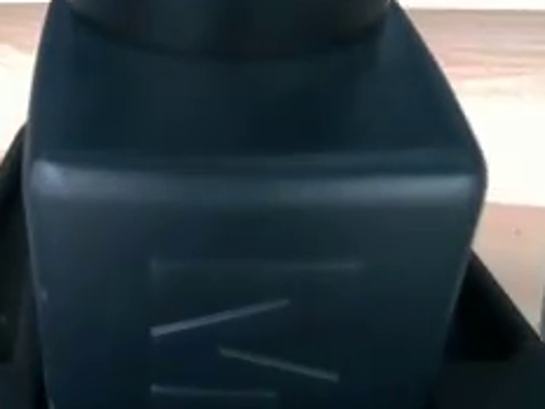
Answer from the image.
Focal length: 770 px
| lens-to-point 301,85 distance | 6.9 cm. |
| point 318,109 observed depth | 6.7 cm. |
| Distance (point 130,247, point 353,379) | 2.5 cm. |
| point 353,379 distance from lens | 7.3 cm. |
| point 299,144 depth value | 6.3 cm. |
